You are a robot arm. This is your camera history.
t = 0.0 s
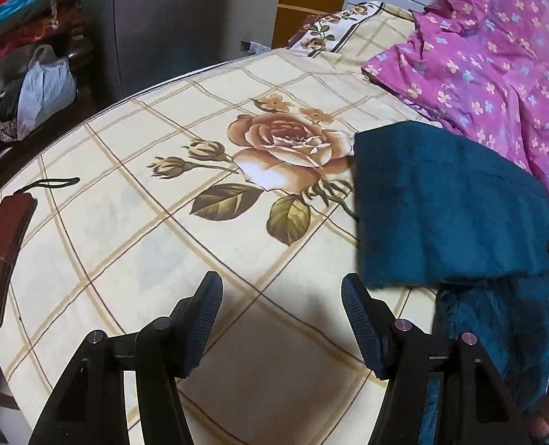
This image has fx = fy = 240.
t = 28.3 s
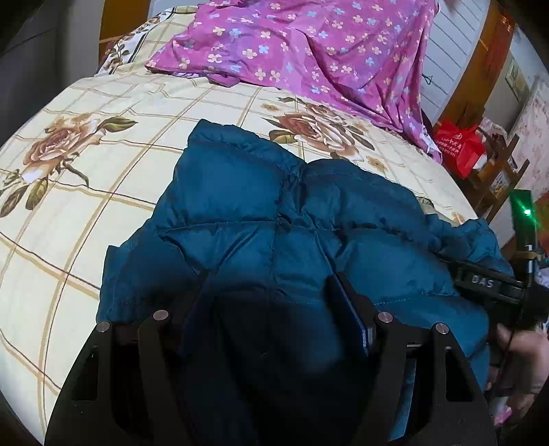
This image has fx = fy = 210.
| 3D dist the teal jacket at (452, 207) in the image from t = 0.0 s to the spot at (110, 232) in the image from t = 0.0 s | 0.306 m |
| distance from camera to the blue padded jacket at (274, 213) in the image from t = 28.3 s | 0.140 m |
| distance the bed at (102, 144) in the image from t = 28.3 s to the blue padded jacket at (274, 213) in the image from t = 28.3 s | 0.280 m |
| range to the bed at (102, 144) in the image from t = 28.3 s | 0.217 m |
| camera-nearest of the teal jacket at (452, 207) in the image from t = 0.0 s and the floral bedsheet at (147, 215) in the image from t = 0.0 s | the teal jacket |
